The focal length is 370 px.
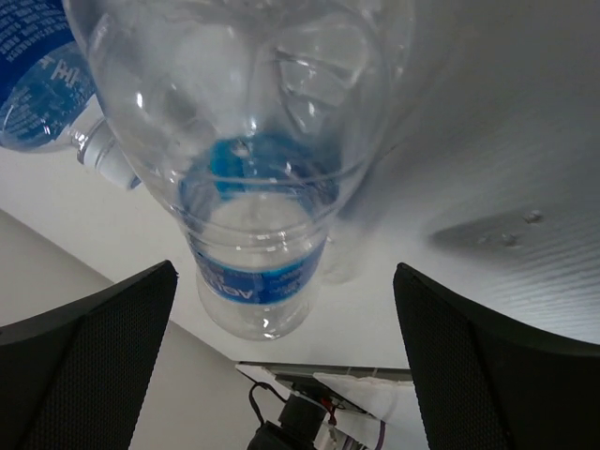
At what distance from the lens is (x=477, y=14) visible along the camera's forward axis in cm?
8.6

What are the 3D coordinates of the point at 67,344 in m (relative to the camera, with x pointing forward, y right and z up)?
(0.083, -0.053, -0.026)

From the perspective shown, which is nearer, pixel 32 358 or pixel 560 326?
pixel 32 358

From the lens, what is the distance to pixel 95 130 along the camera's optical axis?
155mm

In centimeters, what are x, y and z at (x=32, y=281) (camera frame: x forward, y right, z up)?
(73.4, -54.2, -10.3)

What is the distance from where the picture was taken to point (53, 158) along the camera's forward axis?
12.68 inches

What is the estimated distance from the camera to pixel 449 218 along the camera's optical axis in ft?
0.471

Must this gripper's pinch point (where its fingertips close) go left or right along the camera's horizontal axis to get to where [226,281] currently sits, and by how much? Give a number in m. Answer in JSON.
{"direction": "left", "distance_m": 0.023}

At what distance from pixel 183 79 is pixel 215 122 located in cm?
2.0

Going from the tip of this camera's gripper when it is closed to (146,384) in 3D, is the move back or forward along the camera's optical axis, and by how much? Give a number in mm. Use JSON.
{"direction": "back", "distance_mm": 23}

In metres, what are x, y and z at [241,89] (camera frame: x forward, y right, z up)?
(0.136, -0.022, 0.053)

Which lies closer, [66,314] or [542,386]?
[542,386]

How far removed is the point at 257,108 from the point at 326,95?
29mm

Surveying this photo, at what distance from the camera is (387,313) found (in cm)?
23.8

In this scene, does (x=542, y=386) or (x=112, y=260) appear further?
(x=112, y=260)

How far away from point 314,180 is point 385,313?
12.7 cm

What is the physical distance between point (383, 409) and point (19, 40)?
0.466 meters

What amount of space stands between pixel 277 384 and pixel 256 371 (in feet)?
0.169

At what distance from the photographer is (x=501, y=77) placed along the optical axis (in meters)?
0.094

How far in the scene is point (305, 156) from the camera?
0.145 m

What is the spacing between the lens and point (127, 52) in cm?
14.7

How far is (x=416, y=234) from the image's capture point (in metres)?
0.161

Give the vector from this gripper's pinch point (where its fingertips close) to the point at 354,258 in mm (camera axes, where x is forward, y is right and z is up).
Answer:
(53, 36, 1)

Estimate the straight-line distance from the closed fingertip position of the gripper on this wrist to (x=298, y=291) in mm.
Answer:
18

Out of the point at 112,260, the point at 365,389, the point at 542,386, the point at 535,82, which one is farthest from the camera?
the point at 112,260

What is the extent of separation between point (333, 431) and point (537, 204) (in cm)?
92.4

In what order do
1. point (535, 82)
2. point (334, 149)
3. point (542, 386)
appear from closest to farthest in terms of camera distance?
point (542, 386)
point (535, 82)
point (334, 149)
